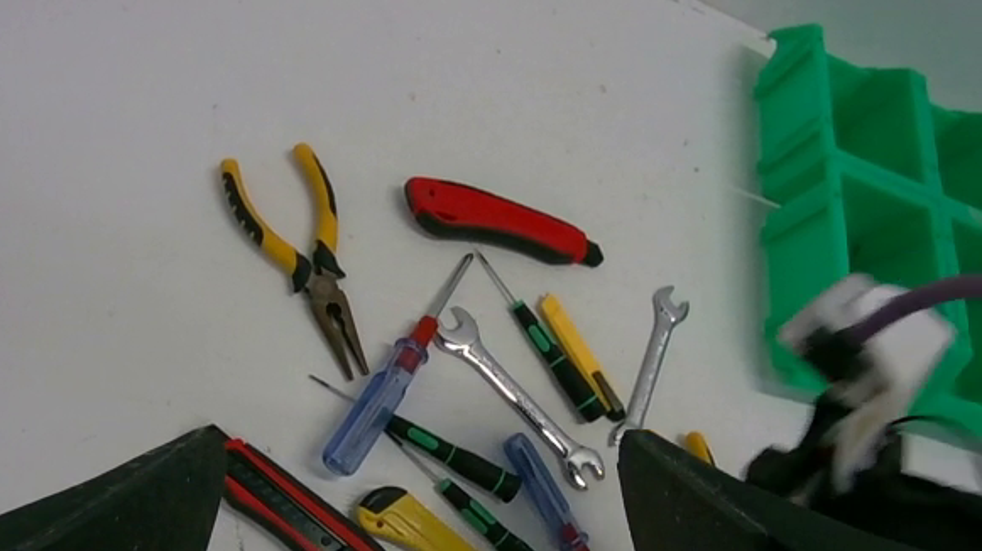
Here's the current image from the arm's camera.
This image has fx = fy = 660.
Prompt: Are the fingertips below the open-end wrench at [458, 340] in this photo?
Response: yes

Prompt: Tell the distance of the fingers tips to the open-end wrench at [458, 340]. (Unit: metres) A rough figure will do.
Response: 0.29

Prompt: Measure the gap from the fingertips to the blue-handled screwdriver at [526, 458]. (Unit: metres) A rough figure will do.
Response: 0.28

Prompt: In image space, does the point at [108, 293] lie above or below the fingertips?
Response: above

